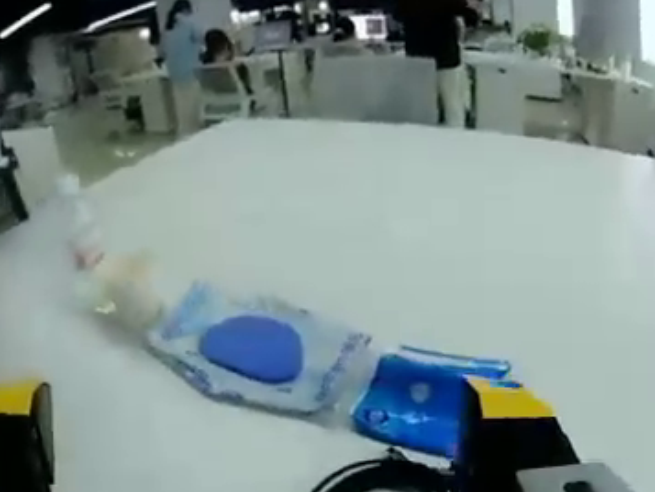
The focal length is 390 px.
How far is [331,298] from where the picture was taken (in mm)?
456

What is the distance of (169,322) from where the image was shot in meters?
0.395

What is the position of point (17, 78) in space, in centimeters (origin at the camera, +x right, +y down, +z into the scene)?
(-379.9, -209.5, 336.4)

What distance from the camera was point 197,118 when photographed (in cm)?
352.6

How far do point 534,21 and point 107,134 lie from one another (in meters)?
6.116

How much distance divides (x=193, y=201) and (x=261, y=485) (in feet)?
1.873

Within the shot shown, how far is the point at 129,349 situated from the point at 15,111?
16.561 feet

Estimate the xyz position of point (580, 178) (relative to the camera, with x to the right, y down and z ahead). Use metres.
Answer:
(0.555, -0.125, 0.698)

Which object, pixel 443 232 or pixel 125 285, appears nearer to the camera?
pixel 125 285

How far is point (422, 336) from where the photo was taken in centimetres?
39.3

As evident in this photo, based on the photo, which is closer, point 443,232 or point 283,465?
point 283,465

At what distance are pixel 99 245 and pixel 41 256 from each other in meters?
0.291

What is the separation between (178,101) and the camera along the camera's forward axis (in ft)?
11.532

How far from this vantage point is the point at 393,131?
1032 mm

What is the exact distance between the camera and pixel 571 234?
0.532 m

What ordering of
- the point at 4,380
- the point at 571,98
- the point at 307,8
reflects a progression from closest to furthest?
1. the point at 4,380
2. the point at 307,8
3. the point at 571,98

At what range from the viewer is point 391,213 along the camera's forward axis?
62.1 cm

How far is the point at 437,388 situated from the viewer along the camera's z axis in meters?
0.311

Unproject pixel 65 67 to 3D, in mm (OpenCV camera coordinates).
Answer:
(-3357, -2352, 3834)

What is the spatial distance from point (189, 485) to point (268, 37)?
12.650 feet

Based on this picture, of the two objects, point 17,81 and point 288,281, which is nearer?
point 288,281

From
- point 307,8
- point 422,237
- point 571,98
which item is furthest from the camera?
point 571,98

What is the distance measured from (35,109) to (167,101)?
1.887 metres
